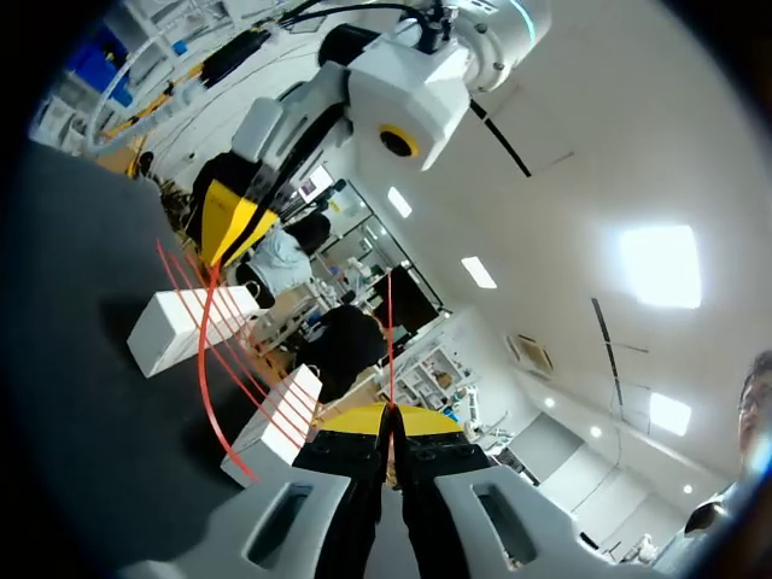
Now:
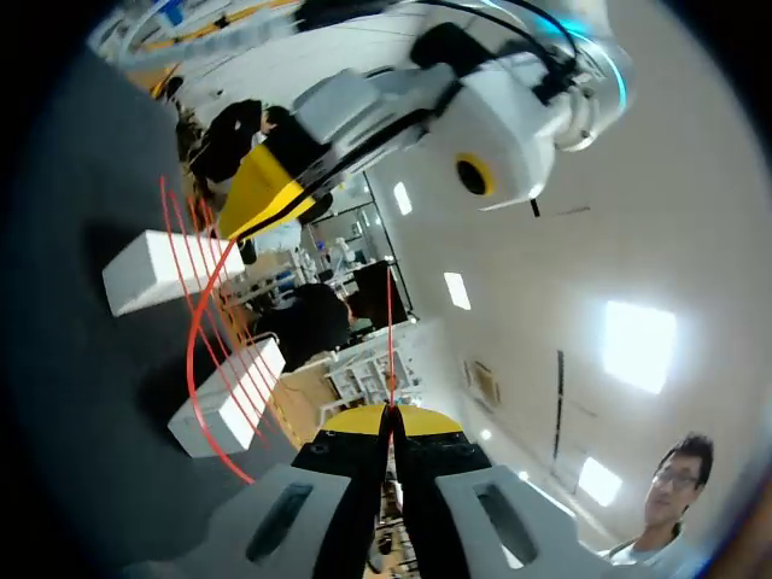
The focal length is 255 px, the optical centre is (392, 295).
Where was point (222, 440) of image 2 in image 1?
[271, 466]
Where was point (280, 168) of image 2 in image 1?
[231, 192]
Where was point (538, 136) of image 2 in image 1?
[429, 82]
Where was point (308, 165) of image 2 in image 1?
[250, 182]
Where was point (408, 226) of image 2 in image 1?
[412, 226]
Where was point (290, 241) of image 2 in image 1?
[301, 274]
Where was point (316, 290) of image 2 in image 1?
[340, 312]
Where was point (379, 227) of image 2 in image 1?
[386, 236]
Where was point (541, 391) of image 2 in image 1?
[587, 344]
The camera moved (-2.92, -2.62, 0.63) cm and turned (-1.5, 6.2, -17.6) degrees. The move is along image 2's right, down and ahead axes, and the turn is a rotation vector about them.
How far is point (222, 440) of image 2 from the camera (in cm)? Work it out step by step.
In image 1: (271, 466)
Lens distortion: too large to triangulate
Depth ≈ 21.7 cm
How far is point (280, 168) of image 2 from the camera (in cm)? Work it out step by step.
In image 1: (231, 192)
Lens distortion: too large to triangulate
Depth ≈ 8.7 cm
